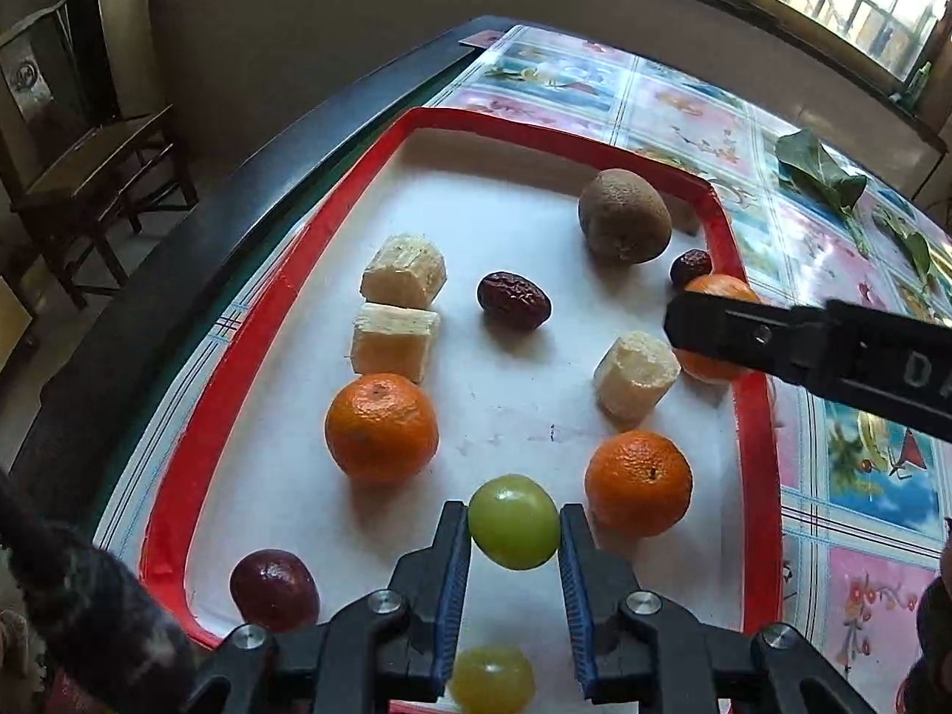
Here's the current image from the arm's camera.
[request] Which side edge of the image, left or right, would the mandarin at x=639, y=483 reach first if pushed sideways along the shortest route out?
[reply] Right.
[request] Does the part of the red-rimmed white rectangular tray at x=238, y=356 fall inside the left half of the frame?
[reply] Yes.
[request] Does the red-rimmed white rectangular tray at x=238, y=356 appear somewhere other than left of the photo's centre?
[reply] No.
